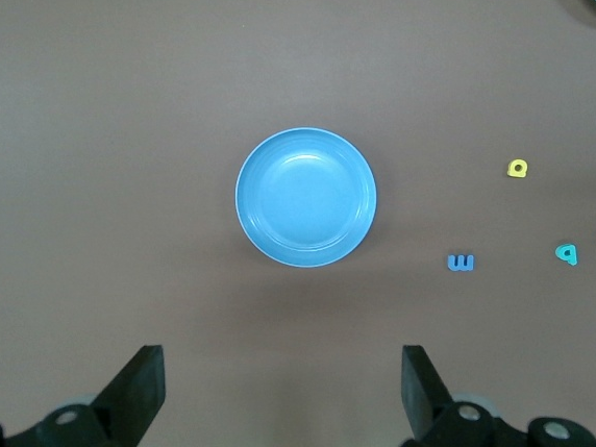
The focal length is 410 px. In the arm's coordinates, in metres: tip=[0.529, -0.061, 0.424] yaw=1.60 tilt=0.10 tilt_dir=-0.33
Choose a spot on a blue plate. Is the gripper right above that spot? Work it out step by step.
Blue plate: pixel (306, 197)
Spot straight below the gripper: (312, 192)
Error right in the image ≈ -0.008 m
Error up in the image ≈ -0.008 m
Image right, in the arm's axes = (cos(yaw), sin(yaw)) = (cos(1.60), sin(1.60)) = (-0.029, 1.000)
Image up, in the arm's axes = (-sin(yaw), cos(yaw)) = (-1.000, -0.029)
Move = error right × image right + error up × image up = -0.008 × (-0.029, 1.000) + (-0.008) × (-1.000, -0.029) = (0.008, -0.008) m
New position = tip + move = (0.529, -0.061) + (0.008, -0.008) = (0.537, -0.069) m
Length of the move = √(0.008² + (-0.008)²) = 0.011 m
Lined up (within 0.02 m)? 0.011 < 0.02, so yes
